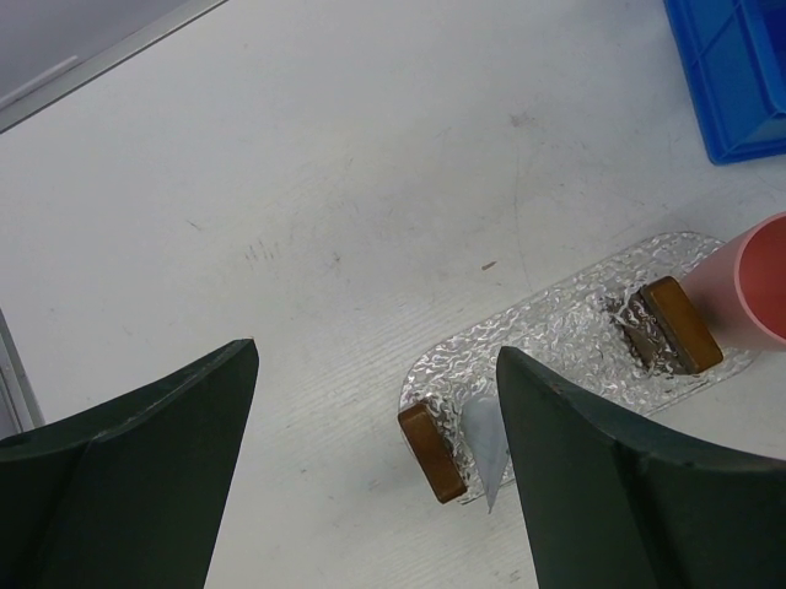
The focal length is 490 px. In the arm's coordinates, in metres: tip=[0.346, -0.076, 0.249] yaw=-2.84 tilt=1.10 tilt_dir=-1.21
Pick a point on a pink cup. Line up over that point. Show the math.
Pink cup: at (735, 287)
Spot straight below the gripper: (421, 383)
Offset right in the picture ≈ 0.178 m
Offset up in the picture ≈ 0.048 m
Picture right, in the arm's axes = (cos(yaw), sin(yaw)) = (cos(-2.84), sin(-2.84)) = (-0.955, -0.297)
Picture up, in the arm's axes = (-sin(yaw), cos(yaw)) = (0.297, -0.955)
Move = offset right × picture right + offset up × picture up = 0.178 × (-0.955, -0.297) + 0.048 × (0.297, -0.955) = (-0.156, -0.099) m
Goal = tip + move = (0.346, -0.076) + (-0.156, -0.099) = (0.190, -0.175) m
Distance to move = √((-0.156)² + (-0.099)²) = 0.185 m
Lined up already (within 0.02 m)? 0.185 ≥ 0.02, so no
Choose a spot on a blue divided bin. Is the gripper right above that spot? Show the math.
Blue divided bin: at (730, 39)
Spot straight below the gripper: (421, 383)
Offset right in the picture ≈ 0.222 m
Offset up in the picture ≈ 0.237 m
Picture right, in the arm's axes = (cos(yaw), sin(yaw)) = (cos(-2.84), sin(-2.84)) = (-0.955, -0.297)
Picture up, in the arm's axes = (-sin(yaw), cos(yaw)) = (0.297, -0.955)
Move = offset right × picture right + offset up × picture up = 0.222 × (-0.955, -0.297) + 0.237 × (0.297, -0.955) = (-0.142, -0.292) m
Goal = tip + move = (0.346, -0.076) + (-0.142, -0.292) = (0.204, -0.368) m
Distance to move = √((-0.142)² + (-0.292)²) = 0.325 m
Lined up (within 0.02 m)? 0.325 ≥ 0.02, so no
